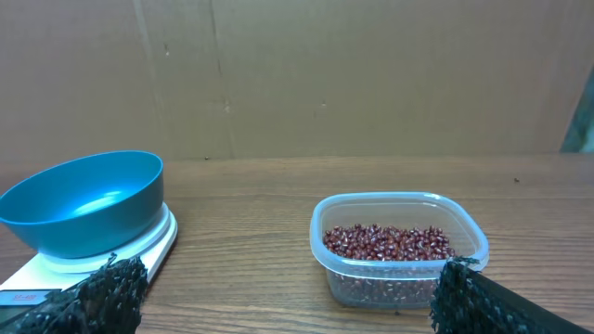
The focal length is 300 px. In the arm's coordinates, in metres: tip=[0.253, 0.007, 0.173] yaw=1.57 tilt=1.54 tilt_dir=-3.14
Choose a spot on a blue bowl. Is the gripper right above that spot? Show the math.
Blue bowl: pixel (87, 184)
Where the gripper would land: below the image
Error right in the image ≈ -0.296 m
Error up in the image ≈ 0.290 m
Image right, in the arm's axes = (cos(yaw), sin(yaw)) = (cos(1.57), sin(1.57)) = (0.001, 1.000)
Image up, in the arm's axes = (-sin(yaw), cos(yaw)) = (-1.000, 0.001)
Move = error right * image right + error up * image up = -0.296 * (0.001, 1.000) + 0.290 * (-1.000, 0.001) = (-0.290, -0.296) m
Goal = tip + move = (0.253, 0.007) + (-0.290, -0.296) = (-0.037, -0.289) m
Distance to move = sqrt((-0.290)^2 + (-0.296)^2) = 0.414 m
Lined up (within 0.02 m)? 0.414 >= 0.02, so no
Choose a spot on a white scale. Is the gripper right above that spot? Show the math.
White scale: pixel (48, 274)
Where the gripper would land: below the image
Error right in the image ≈ -0.281 m
Error up in the image ≈ 0.171 m
Image right, in the arm's axes = (cos(yaw), sin(yaw)) = (cos(1.57), sin(1.57)) = (0.001, 1.000)
Image up, in the arm's axes = (-sin(yaw), cos(yaw)) = (-1.000, 0.001)
Move = error right * image right + error up * image up = -0.281 * (0.001, 1.000) + 0.171 * (-1.000, 0.001) = (-0.171, -0.281) m
Goal = tip + move = (0.253, 0.007) + (-0.171, -0.281) = (0.082, -0.274) m
Distance to move = sqrt((-0.171)^2 + (-0.281)^2) = 0.329 m
Lined up (within 0.02 m)? 0.329 >= 0.02, so no
